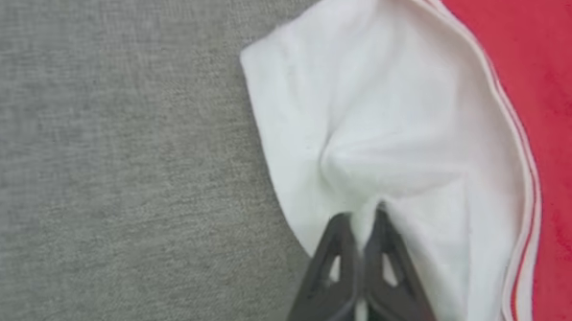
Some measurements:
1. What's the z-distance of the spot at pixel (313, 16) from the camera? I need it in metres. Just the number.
0.148
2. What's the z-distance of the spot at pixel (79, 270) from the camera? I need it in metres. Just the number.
0.139
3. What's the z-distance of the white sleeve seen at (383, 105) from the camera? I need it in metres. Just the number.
0.143
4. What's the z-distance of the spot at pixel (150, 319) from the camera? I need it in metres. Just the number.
0.140
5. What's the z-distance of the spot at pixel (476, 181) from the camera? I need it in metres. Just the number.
0.141
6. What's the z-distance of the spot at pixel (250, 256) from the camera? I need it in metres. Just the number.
0.147
